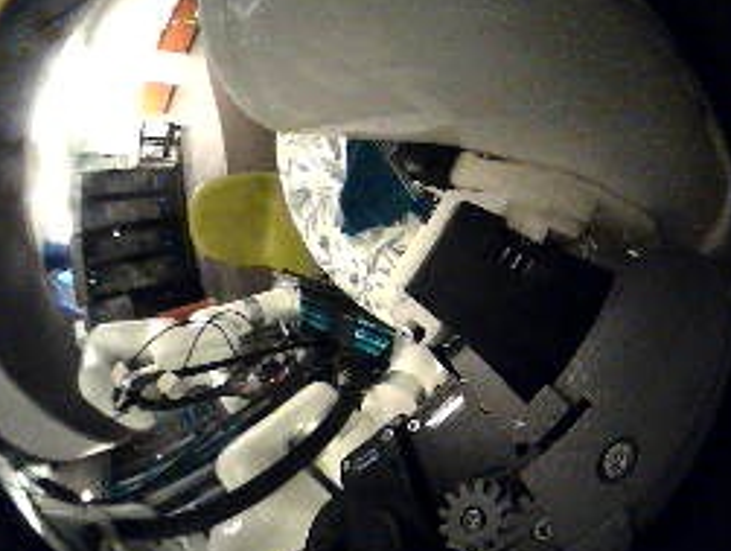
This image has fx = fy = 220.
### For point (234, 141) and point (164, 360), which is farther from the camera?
point (234, 141)

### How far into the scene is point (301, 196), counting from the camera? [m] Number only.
0.508

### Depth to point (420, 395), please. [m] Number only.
0.361

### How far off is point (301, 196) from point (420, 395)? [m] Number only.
0.499

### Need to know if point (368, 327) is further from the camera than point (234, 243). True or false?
false

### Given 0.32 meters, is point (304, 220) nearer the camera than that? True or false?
false

